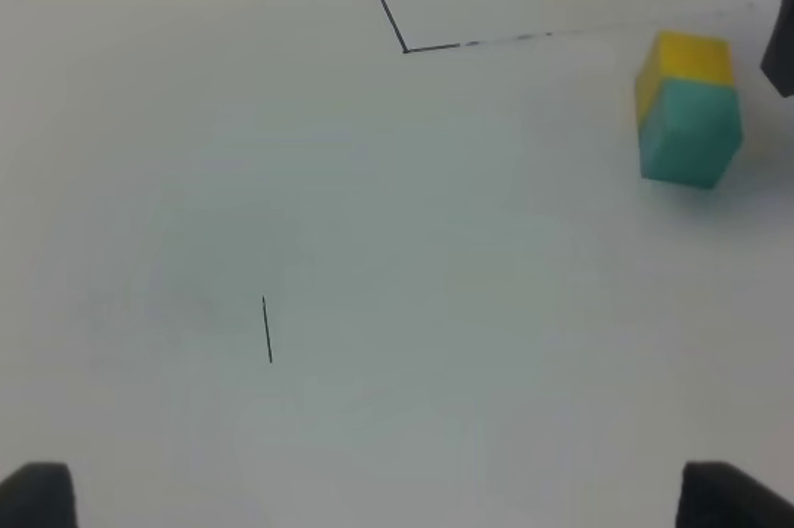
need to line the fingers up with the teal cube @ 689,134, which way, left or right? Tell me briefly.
Right for the teal cube @ 689,134.
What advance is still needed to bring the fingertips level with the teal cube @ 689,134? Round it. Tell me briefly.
Around 35cm to go.
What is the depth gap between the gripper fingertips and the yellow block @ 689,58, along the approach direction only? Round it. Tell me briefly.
40cm more.
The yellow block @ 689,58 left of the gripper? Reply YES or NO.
NO
